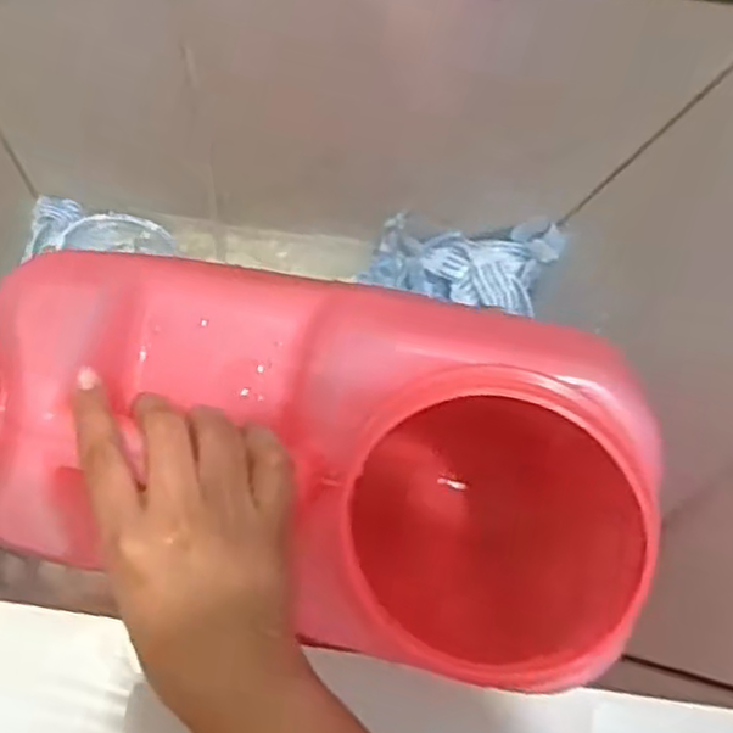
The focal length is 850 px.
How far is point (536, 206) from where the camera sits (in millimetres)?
846

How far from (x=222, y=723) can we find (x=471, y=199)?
61.1 cm

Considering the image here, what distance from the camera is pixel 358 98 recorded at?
2.366ft

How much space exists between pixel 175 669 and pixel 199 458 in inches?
3.18

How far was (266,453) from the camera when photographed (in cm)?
33.8

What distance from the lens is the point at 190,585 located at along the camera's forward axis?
327 millimetres

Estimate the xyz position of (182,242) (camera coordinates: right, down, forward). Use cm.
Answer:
(-20.1, -13.3, 89.2)

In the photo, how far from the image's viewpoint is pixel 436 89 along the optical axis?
709 millimetres

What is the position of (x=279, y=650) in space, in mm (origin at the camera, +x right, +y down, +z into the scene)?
(-37, 111, 339)

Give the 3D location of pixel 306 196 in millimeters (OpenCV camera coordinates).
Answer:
(-65, -169, 849)

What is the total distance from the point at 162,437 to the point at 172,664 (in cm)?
8.7

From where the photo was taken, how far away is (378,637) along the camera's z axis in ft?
1.18

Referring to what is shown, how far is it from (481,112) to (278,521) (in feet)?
1.60

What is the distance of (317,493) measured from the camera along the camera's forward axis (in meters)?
0.38

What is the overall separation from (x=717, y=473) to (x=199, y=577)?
1.211 ft

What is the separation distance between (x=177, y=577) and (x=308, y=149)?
0.55 metres

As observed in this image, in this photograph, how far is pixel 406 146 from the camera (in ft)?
2.54

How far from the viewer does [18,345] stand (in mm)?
378
